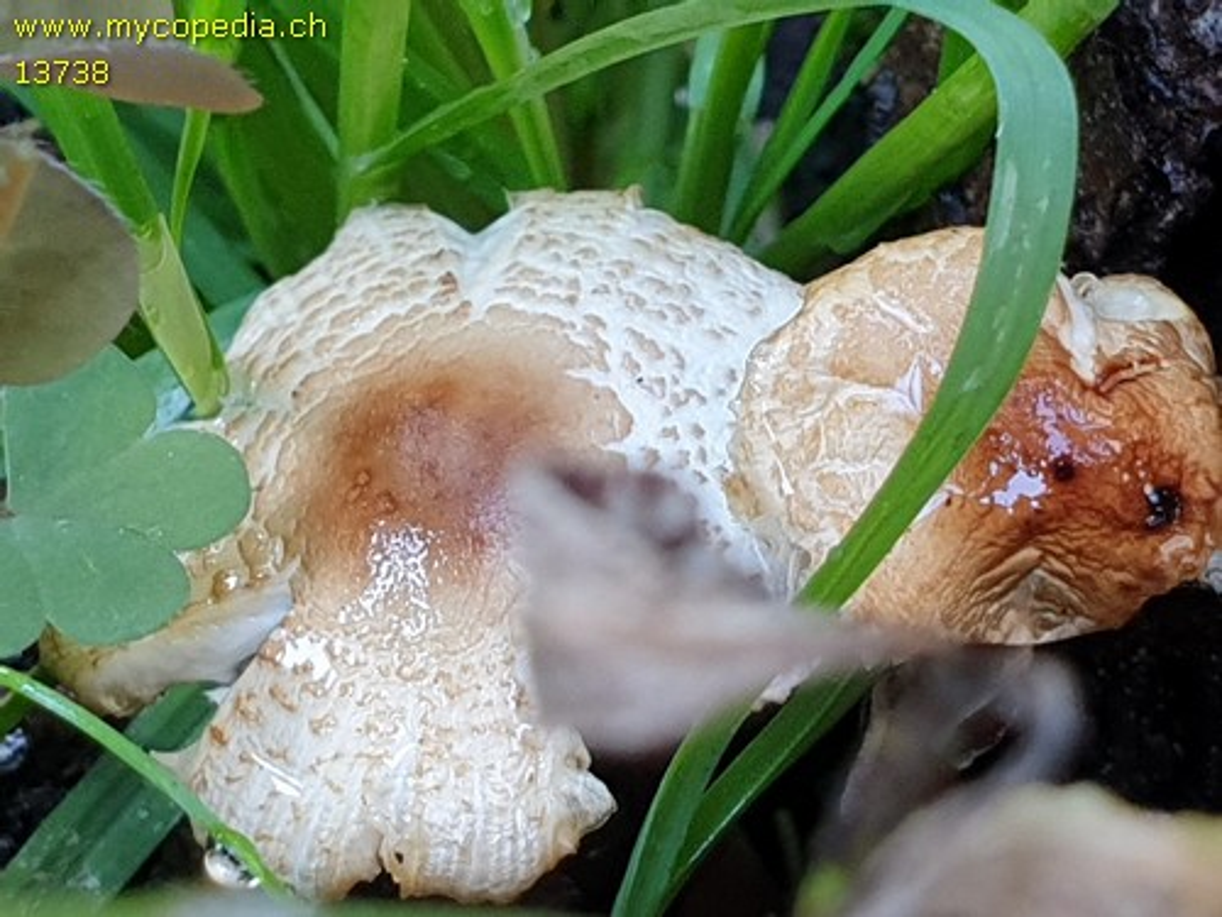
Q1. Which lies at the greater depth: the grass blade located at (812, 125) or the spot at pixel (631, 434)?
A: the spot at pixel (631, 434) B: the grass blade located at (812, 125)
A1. B

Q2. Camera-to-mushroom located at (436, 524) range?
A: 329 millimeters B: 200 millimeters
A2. B

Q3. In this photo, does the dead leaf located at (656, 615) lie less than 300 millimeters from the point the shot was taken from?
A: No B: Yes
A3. B

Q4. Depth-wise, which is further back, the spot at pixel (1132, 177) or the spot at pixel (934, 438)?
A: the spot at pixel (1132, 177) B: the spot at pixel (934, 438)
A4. A

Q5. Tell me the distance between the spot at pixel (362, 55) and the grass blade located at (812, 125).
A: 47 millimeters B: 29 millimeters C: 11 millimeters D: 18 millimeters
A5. A

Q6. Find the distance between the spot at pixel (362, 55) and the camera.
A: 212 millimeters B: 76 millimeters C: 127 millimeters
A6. A

